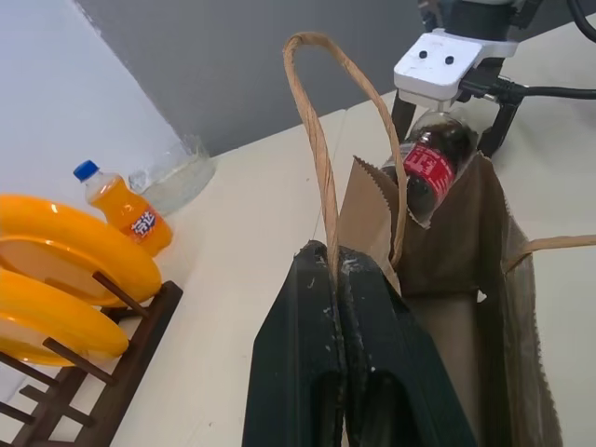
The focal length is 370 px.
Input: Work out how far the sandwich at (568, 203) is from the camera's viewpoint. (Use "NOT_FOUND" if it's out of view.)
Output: NOT_FOUND
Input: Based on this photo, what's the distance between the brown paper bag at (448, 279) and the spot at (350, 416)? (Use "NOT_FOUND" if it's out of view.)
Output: Roughly 195 millimeters.
